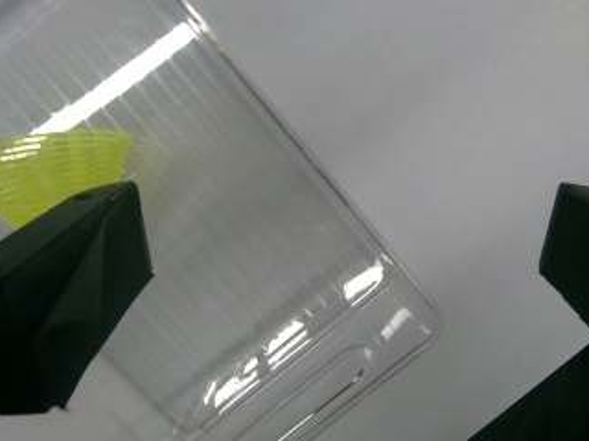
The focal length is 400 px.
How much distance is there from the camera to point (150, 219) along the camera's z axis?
0.698ft

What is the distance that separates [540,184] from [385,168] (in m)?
0.089

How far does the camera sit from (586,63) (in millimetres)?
204

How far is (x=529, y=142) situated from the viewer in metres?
0.209

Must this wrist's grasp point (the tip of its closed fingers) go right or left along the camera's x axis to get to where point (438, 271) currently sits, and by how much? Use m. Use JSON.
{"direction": "right", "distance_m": 0.067}

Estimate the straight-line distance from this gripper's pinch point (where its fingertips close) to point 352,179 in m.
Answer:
0.107

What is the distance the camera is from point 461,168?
0.211m

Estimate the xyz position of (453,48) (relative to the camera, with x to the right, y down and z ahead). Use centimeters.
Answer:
(8.4, -9.1, 20.3)

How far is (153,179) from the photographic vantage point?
210 millimetres

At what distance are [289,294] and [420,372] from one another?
0.292 ft

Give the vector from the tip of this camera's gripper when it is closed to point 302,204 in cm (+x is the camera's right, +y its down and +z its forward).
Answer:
(-0.9, -0.4, 10.6)

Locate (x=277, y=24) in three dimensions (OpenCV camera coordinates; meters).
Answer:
(-0.008, -0.098, 0.201)

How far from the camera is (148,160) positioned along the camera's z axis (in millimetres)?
209

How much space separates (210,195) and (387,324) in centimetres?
12.0

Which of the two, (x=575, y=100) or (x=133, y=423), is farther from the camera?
(x=133, y=423)

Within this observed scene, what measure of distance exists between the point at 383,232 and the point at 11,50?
20.4 centimetres

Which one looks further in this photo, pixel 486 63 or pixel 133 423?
pixel 133 423

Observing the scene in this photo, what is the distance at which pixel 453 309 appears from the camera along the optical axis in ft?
0.725

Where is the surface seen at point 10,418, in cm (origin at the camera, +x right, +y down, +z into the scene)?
(-15.2, 10.6, 22.6)

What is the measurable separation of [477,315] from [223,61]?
19.5 centimetres

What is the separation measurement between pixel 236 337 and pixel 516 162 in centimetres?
18.2

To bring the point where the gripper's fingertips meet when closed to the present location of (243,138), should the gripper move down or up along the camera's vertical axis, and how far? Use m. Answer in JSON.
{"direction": "up", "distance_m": 0.037}

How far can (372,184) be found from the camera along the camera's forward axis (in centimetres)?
21.2

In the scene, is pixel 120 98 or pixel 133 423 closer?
pixel 120 98

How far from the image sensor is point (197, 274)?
21.7 centimetres
